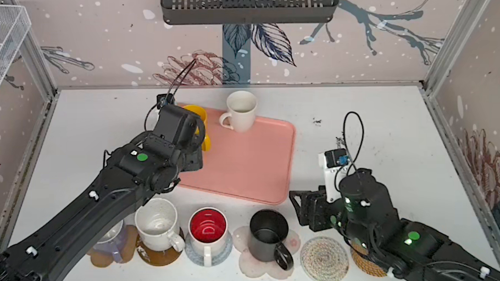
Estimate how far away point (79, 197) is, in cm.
51.6
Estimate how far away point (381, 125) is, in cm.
115.2
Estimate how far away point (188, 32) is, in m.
1.138
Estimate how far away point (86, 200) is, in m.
0.513
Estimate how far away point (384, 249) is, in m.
0.589
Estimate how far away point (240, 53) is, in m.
1.195
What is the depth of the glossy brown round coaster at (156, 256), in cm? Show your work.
Edge pixels: (136, 251), (177, 260)
Physical size ≈ 9.2 cm
Apparent size = √((177 - 136)² + (260 - 251)²) = 42 px
Focal length ≈ 400 px
Depth = focal length × physical size / apparent size = 400 × 9.2 / 42 = 87.6 cm
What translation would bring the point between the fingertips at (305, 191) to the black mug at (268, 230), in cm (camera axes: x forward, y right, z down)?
10.1, -6.3, 10.7
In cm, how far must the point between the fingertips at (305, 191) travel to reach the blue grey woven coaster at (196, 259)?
28.7
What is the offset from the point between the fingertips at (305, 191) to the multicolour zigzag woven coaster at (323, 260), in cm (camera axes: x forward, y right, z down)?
6.8, 5.6, 16.5
